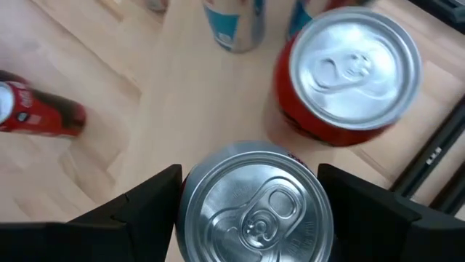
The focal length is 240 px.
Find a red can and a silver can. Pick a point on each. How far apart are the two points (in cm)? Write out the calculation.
Red can: at (352, 69), depth ≈ 9.9 cm
Silver can: at (254, 207), depth ≈ 8.4 cm
Gap across the image ≈ 6.9 cm
Depth gap = 9.9 - 8.4 = 1.5 cm
Distance = √(gap across the image² + depth gap²) = √(6.9² + 1.5²) = 7.1 cm
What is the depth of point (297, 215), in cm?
8.5
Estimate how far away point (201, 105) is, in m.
0.23
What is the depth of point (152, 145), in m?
0.23
